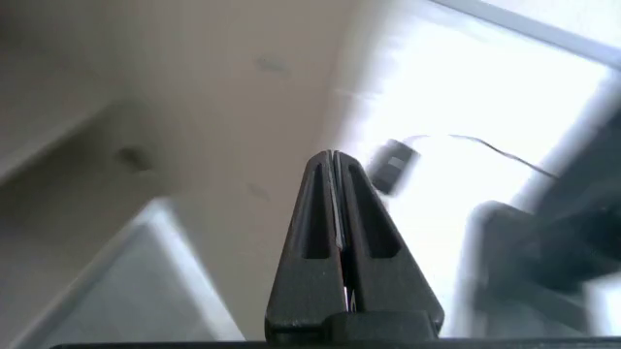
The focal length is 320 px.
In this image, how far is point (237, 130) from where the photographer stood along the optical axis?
0.429 meters

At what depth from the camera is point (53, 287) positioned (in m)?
0.536

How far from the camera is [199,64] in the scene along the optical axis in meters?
0.370

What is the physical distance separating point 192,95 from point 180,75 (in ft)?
0.095

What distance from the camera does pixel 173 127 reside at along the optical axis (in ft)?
1.567

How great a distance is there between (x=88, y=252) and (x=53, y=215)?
0.339ft

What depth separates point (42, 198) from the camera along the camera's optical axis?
1.979ft

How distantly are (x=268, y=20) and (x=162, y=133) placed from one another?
28.8 centimetres

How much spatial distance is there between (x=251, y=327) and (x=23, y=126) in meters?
0.557

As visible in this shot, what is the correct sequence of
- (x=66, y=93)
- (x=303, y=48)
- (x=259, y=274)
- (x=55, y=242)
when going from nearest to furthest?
(x=303, y=48)
(x=66, y=93)
(x=55, y=242)
(x=259, y=274)

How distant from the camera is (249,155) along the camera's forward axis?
1.499 ft

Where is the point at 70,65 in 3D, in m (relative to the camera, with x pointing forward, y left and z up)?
(0.464, 0.353, 0.165)

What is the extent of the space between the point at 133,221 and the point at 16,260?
18.7 cm

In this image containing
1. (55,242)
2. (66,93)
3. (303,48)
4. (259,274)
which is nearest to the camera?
(303,48)

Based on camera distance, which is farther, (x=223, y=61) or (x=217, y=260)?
(x=217, y=260)

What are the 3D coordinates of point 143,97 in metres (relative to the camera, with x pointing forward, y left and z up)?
(0.452, 0.238, 0.114)

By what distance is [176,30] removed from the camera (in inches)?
13.69

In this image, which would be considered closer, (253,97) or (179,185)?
(253,97)

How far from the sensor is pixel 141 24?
14.12 inches

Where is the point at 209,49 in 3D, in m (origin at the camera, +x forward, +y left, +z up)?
(0.350, 0.110, 0.141)

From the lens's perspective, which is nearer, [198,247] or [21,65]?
[21,65]

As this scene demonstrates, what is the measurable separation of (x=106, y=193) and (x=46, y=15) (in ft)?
1.124

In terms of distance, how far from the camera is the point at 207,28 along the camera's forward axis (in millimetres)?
331
